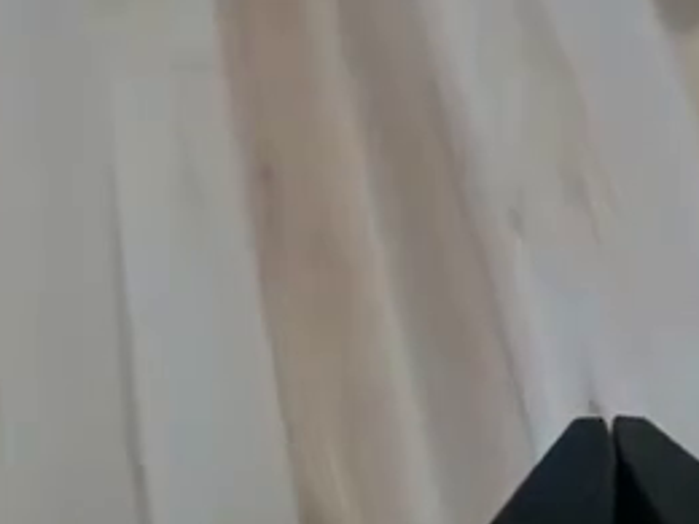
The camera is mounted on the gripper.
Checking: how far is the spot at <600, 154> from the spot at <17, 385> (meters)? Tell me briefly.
Taking depth into account, the spot at <600, 154> and the spot at <17, 385> are 0.217 metres apart.

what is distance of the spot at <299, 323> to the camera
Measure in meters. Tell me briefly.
Measured from the camera, the spot at <299, 323> is 0.304 metres away.

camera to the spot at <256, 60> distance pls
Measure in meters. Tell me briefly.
The estimated depth of the spot at <256, 60> from the camera is 0.352 metres.

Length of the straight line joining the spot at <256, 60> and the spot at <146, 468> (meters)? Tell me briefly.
The distance from the spot at <256, 60> to the spot at <146, 468> is 0.159 metres.

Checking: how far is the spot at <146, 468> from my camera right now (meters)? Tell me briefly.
The range from the camera to the spot at <146, 468> is 0.286 metres.

